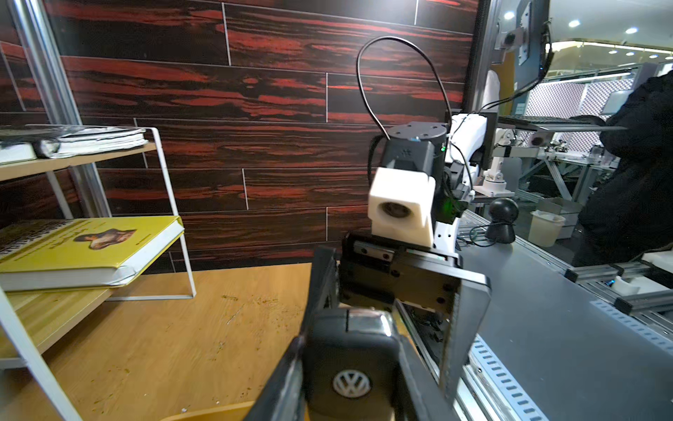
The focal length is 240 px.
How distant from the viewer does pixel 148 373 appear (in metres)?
0.391

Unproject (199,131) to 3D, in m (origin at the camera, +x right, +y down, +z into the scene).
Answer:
(-0.352, -0.184, 0.569)

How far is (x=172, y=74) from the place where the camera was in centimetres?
52.3

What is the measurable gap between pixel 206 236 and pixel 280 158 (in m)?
0.291

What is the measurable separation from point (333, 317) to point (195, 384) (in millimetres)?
448

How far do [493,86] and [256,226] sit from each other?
2.540 ft

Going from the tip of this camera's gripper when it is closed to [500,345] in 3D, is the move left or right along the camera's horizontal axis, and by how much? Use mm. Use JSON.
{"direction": "right", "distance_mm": 301}

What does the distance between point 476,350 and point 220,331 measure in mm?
500

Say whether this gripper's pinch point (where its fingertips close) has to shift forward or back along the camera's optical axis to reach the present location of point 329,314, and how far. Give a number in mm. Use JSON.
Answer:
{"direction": "back", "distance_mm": 20}

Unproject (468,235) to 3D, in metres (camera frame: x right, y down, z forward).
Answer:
(0.440, 0.075, 0.841)

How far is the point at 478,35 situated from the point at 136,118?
0.873 m

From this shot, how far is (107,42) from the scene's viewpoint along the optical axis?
1.599ft

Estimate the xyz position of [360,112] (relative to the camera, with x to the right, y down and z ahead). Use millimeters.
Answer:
(42, -253, 633)

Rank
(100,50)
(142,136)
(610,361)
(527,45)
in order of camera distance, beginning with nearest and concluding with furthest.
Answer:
(142,136)
(610,361)
(100,50)
(527,45)

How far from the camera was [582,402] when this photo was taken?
0.367 meters

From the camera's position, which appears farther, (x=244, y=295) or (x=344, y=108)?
(x=344, y=108)

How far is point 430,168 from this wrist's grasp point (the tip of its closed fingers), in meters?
0.104

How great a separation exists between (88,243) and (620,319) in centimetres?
104.0

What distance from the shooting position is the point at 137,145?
387mm

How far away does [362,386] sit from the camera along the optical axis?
7.0 cm

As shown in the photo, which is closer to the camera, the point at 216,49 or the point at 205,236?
the point at 216,49

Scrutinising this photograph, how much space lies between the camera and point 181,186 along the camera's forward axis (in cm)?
59.9

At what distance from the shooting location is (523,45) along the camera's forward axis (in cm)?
60.8

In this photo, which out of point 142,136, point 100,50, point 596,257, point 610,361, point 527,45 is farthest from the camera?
point 596,257

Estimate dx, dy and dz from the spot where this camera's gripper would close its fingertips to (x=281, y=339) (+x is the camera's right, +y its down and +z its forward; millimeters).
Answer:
(-124, 180, 365)

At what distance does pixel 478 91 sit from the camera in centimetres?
66.7

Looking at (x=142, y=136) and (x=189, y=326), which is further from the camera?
(x=189, y=326)
